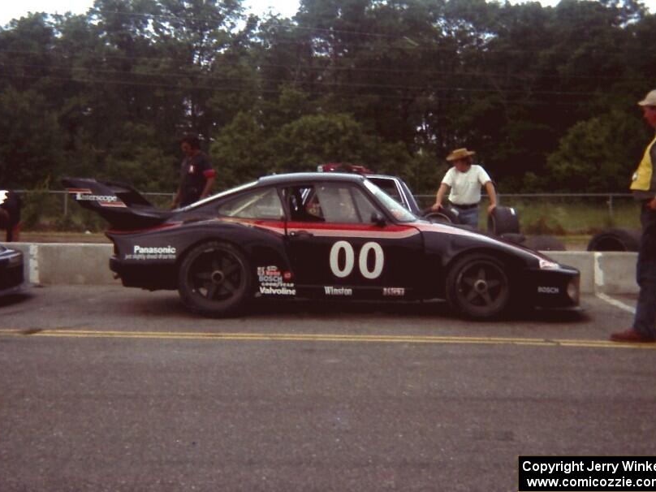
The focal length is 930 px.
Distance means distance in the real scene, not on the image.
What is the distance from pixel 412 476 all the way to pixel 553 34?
66.7m

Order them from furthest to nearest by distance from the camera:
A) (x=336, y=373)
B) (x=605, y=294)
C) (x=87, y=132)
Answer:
(x=87, y=132) → (x=605, y=294) → (x=336, y=373)

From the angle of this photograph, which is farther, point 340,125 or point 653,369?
point 340,125

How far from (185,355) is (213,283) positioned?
1821mm

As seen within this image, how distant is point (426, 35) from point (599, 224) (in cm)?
4247

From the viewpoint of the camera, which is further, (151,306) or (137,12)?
(137,12)

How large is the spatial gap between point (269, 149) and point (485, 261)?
44.7 meters

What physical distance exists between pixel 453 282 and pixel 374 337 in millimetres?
1180

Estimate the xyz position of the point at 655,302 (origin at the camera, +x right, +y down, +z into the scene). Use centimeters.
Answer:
(256, 44, 726)

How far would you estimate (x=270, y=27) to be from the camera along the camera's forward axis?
69.6 m

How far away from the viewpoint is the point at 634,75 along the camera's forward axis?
59.4m

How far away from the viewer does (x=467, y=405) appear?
548 cm

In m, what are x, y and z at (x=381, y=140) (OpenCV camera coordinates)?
(3.46, -6.89, 60.39)

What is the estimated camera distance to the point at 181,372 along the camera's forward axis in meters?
6.32

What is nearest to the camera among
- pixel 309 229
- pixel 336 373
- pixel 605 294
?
pixel 336 373

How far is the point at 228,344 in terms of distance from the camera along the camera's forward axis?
24.1ft

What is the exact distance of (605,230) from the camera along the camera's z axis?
41.8ft

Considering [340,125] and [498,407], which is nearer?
[498,407]

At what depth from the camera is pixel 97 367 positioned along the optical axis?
21.2 ft

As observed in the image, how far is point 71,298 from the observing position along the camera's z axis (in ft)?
33.0

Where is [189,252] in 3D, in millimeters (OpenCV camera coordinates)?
(-1292, 57, 8657)

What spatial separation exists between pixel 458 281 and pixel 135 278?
118 inches

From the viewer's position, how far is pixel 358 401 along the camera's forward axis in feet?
18.2
